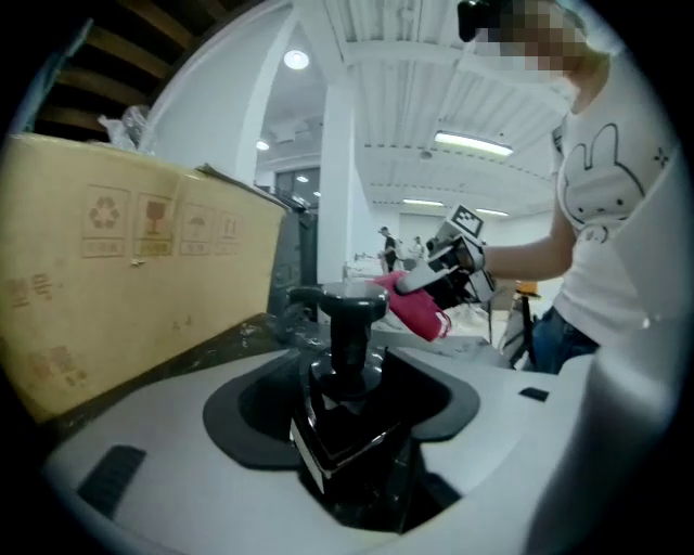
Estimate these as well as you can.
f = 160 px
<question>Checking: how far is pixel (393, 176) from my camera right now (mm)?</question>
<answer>roughly 3680 mm</answer>
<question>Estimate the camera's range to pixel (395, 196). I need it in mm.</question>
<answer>roughly 4274 mm</answer>
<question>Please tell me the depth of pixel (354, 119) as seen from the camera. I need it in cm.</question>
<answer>roughly 122.1 cm</answer>
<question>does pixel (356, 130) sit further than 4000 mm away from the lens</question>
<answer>nope</answer>
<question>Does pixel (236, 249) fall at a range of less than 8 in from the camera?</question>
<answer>nope</answer>
